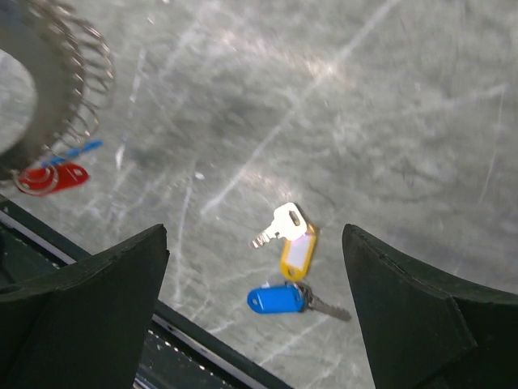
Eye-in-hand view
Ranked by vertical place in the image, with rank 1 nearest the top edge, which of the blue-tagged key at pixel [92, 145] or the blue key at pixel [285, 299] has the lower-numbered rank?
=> The blue-tagged key.
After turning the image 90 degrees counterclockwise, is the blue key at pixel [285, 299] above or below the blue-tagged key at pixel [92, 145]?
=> Above.
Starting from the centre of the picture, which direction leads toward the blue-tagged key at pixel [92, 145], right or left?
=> Left.
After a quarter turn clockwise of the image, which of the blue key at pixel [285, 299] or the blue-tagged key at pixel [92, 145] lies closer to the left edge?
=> The blue key.
